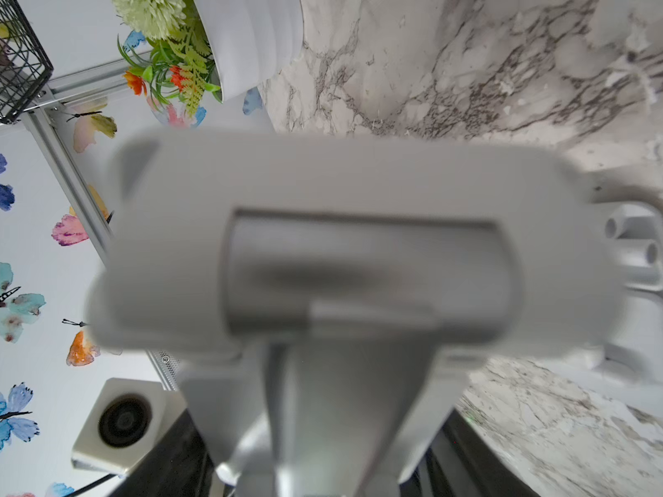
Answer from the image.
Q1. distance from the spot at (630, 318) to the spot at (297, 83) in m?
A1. Around 0.412m, point to point.

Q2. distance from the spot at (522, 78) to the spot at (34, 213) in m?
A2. Around 0.735m, point to point.

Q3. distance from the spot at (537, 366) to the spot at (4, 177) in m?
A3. Around 0.818m, point to point.

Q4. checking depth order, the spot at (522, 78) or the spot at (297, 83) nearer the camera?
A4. The spot at (522, 78), it seems.

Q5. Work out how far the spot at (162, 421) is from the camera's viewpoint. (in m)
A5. About 0.125m from the camera.

